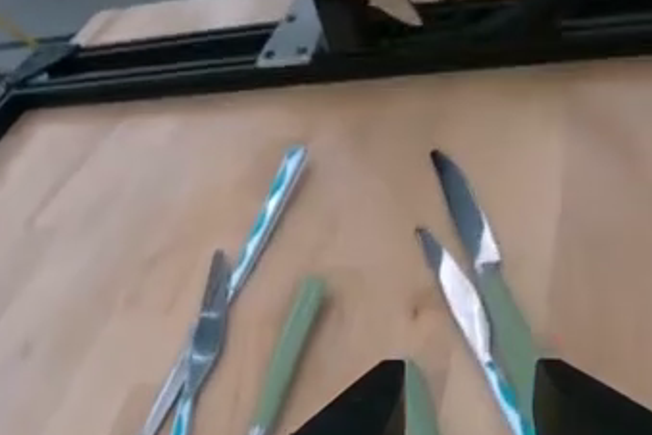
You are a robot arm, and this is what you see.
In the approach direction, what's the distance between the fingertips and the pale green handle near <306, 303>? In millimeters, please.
247 mm
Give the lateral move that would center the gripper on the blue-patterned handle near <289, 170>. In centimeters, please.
10.1 cm left
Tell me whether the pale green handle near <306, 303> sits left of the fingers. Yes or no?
yes
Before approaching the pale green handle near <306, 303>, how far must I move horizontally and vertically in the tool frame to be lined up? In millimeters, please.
74 mm left, 77 mm down
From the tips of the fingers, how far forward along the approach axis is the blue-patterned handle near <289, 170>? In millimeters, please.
357 mm
